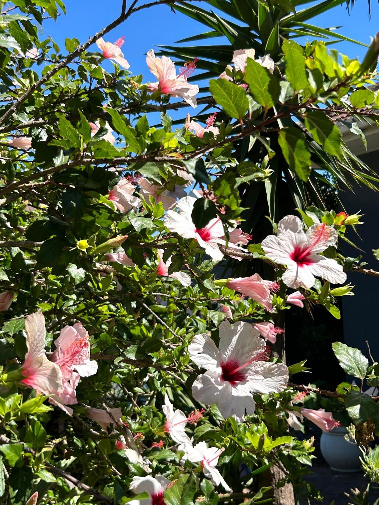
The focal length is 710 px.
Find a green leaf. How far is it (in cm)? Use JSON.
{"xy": [295, 151], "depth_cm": 88.8}
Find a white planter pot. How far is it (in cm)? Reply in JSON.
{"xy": [339, 451], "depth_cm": 383.7}
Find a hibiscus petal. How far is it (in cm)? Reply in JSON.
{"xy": [35, 335], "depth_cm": 95.0}
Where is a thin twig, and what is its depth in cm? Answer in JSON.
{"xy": [161, 321], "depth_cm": 135.8}
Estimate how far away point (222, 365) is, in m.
1.131
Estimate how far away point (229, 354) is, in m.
1.132
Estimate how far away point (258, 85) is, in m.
0.875
